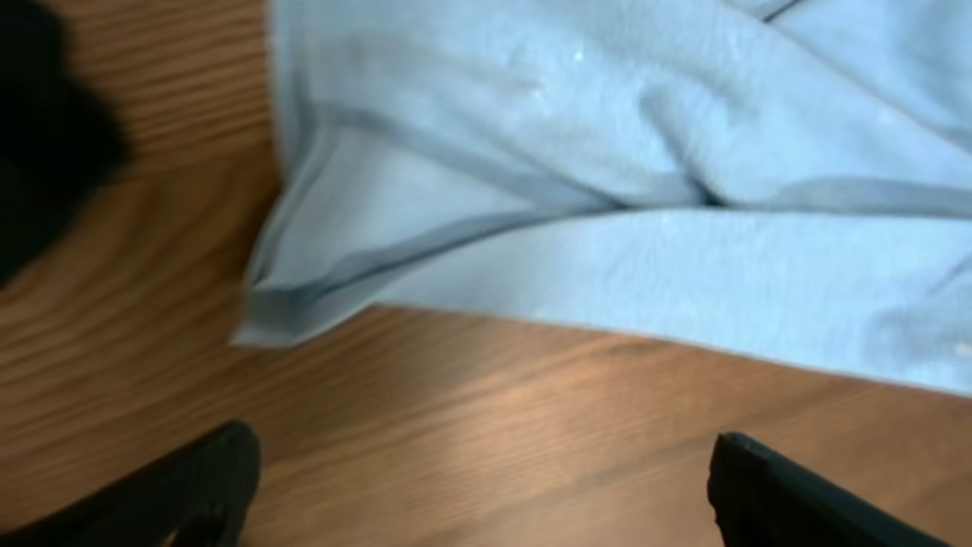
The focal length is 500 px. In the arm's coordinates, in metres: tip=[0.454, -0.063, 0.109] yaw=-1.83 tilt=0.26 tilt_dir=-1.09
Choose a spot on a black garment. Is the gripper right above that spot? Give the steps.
Black garment: pixel (63, 142)
Spot straight below the gripper: (432, 281)
Gap right in the image ≈ -0.116 m
Gap up in the image ≈ 0.054 m
Image right, in the arm's axes = (cos(yaw), sin(yaw)) = (cos(-1.83), sin(-1.83)) = (-0.256, -0.967)
Image up, in the arm's axes = (-sin(yaw), cos(yaw)) = (0.967, -0.256)
Move = gap right * image right + gap up * image up = -0.116 * (-0.256, -0.967) + 0.054 * (0.967, -0.256) = (0.082, 0.098) m
Goal = tip + move = (0.454, -0.063) + (0.082, 0.098) = (0.536, 0.035) m
Length of the move = sqrt(0.082^2 + 0.098^2) = 0.128 m
Lined up (within 0.02 m)? 0.128 >= 0.02, so no
